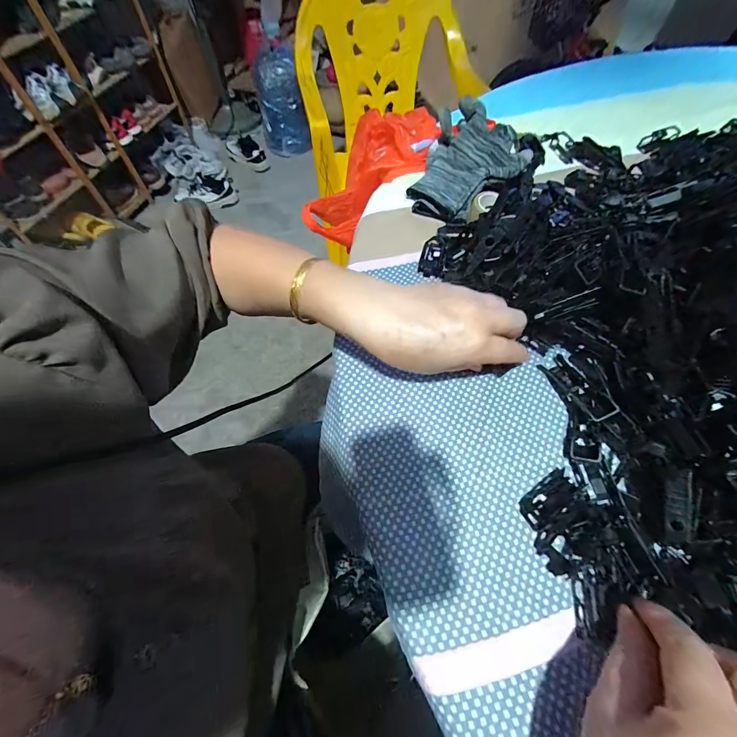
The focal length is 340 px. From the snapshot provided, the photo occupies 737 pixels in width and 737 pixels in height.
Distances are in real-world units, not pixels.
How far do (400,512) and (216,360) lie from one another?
1.198 metres

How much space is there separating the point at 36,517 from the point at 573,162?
1.976 feet

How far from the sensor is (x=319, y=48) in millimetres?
2048

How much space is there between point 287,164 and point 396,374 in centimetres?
210.6

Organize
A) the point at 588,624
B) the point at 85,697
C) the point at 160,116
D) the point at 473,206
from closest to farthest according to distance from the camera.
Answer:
the point at 85,697 → the point at 588,624 → the point at 473,206 → the point at 160,116

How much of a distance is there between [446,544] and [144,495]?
20.0 centimetres

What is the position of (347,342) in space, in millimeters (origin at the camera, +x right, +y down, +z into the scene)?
(-19, -23, 311)

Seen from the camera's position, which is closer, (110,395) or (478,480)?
(110,395)

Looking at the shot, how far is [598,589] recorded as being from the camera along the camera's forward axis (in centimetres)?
20.9

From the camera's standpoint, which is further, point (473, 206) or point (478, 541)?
point (473, 206)

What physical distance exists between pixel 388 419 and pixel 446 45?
1.484 metres

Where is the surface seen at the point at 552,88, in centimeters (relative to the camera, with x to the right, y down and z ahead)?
(29.2, -44.3, 54.3)

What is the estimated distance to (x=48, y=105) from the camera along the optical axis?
1.298 m

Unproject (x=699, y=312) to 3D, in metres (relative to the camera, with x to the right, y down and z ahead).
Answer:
(0.224, -0.038, 0.232)

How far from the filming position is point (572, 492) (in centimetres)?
24.2

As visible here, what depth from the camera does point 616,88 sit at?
0.545m

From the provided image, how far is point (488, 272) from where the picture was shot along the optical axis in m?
0.313

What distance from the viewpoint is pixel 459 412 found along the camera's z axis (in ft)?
0.898

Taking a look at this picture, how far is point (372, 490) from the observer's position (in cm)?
24.4

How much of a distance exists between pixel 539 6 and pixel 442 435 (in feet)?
8.203

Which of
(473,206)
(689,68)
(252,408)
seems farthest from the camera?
(252,408)

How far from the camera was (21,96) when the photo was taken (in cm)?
120.4

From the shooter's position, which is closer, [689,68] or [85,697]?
[85,697]
